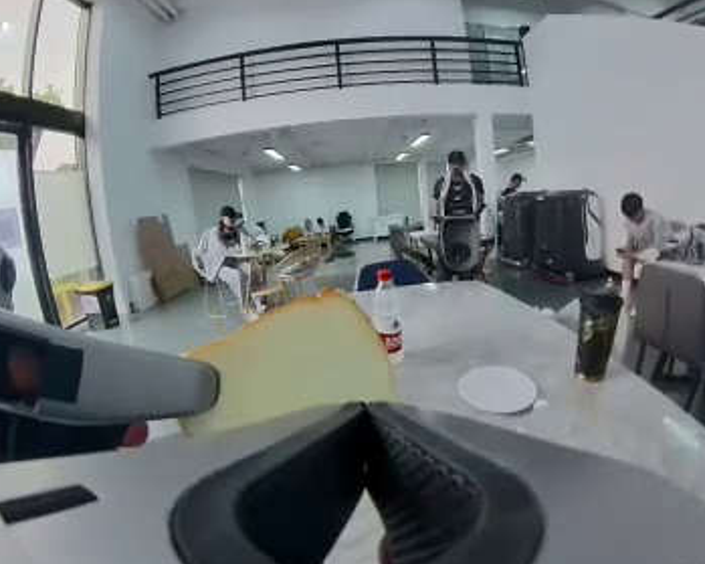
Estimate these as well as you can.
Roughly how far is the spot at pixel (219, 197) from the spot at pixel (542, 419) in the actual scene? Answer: 6975 mm.
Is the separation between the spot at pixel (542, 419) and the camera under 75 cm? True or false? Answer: True.
